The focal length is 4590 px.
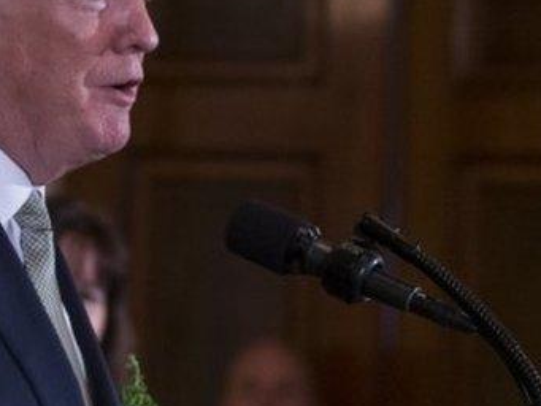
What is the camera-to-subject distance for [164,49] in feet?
39.7

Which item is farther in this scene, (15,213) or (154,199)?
(154,199)

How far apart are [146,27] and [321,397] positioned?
311 inches

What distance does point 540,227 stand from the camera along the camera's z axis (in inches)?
472

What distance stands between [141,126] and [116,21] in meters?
8.04

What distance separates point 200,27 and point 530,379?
8.15 metres

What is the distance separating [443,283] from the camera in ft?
13.0

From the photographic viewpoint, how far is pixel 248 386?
11295 millimetres

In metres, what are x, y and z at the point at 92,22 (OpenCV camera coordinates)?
(-0.16, -0.16, 4.19)

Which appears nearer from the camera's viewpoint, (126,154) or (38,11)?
(38,11)

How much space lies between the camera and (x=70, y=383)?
3.95 m

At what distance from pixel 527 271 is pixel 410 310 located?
797 cm

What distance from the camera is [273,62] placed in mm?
12135

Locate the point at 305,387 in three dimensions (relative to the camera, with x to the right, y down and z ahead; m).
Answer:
(0.09, 0.46, 11.36)

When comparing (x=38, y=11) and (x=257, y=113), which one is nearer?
(x=38, y=11)

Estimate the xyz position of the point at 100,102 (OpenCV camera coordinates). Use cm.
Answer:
(-16, -9, 420)

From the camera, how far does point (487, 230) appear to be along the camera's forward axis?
39.4 feet

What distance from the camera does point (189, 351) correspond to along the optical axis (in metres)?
12.1

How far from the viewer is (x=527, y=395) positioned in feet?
13.2

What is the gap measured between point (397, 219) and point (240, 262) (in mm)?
430

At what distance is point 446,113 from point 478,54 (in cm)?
18
